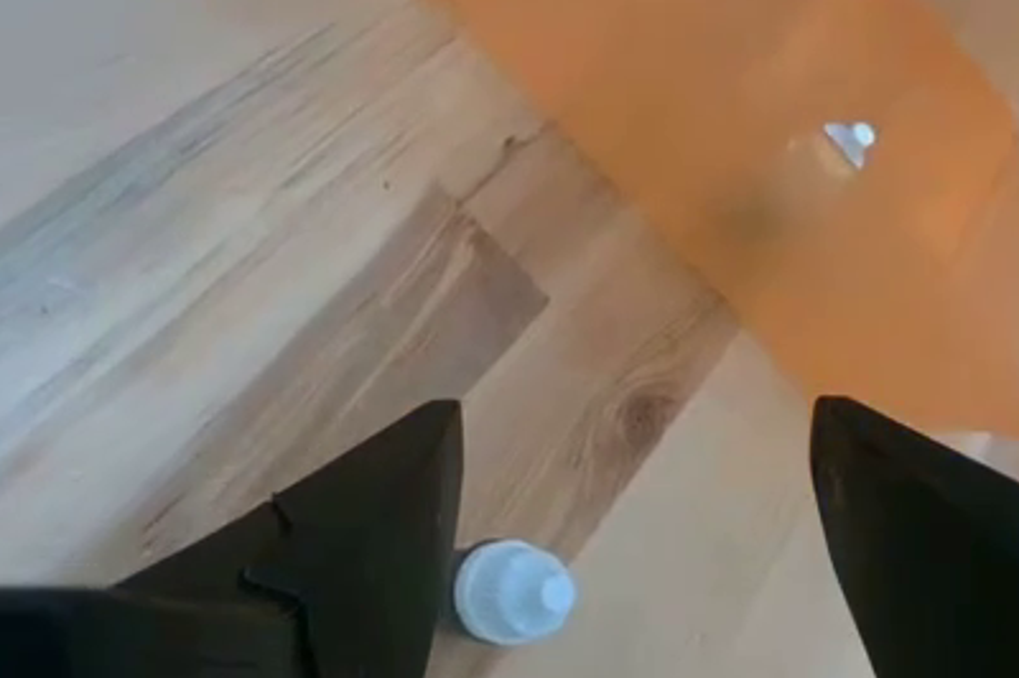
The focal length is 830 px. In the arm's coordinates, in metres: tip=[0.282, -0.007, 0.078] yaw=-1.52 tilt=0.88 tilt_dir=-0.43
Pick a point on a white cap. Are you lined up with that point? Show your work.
White cap: pixel (508, 592)
Spot straight below the gripper: (431, 517)
Offset right in the image ≈ 0.001 m
Offset up in the image ≈ -0.017 m
Image right, in the arm's axes = (cos(yaw), sin(yaw)) = (cos(-1.52), sin(-1.52)) = (0.051, -0.999)
Image up, in the arm's axes = (-sin(yaw), cos(yaw)) = (0.999, 0.051)
Move = offset right × image right + offset up × image up = 0.001 × (0.051, -0.999) + (-0.017) × (0.999, 0.051) = (-0.017, -0.002) m
New position = tip + move = (0.282, -0.007) + (-0.017, -0.002) = (0.265, -0.009) m
Length of the move = √((-0.017)² + (-0.002)²) = 0.017 m
Lined up (within 0.02 m)? 0.017 < 0.02, so yes
